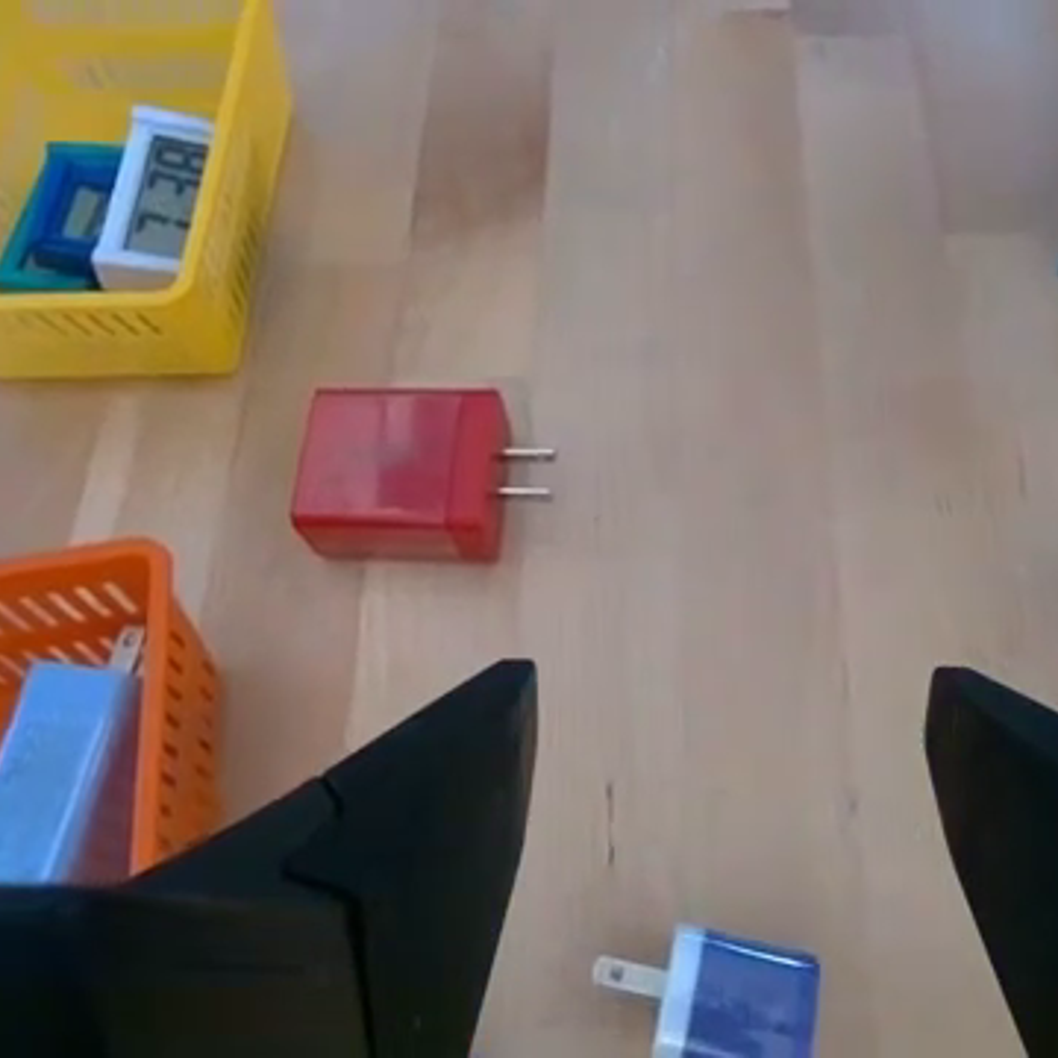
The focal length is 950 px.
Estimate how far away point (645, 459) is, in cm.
29.7
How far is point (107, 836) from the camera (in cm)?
21.8
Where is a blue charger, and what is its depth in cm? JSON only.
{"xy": [718, 994], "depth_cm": 21.0}
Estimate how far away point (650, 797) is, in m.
0.255
